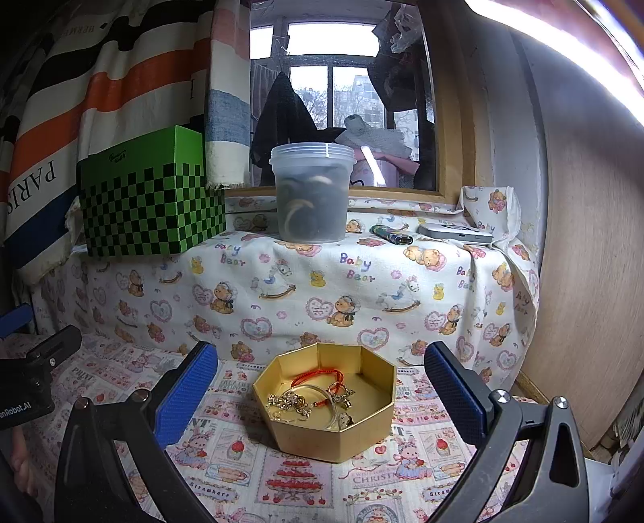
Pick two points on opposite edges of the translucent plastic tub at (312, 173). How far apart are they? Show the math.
True size ~ 7.7 cm
Edge pixels: (276, 192), (347, 192)
Size in pixels = 347 - 276 = 71 px
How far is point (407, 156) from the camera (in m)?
0.405
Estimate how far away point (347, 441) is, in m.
0.144
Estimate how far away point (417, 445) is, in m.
0.159
